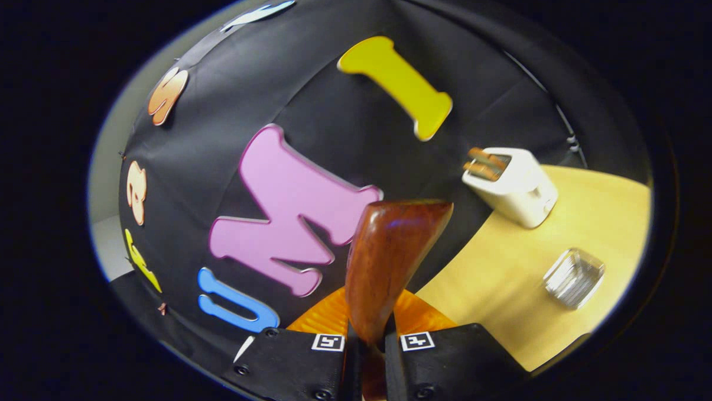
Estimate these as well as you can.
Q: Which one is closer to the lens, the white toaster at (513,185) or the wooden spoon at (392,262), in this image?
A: the wooden spoon
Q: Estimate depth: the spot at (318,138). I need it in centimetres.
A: about 34.0 cm
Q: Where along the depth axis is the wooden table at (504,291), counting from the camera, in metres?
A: about 0.273 m
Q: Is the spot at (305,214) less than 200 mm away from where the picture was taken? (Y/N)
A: N
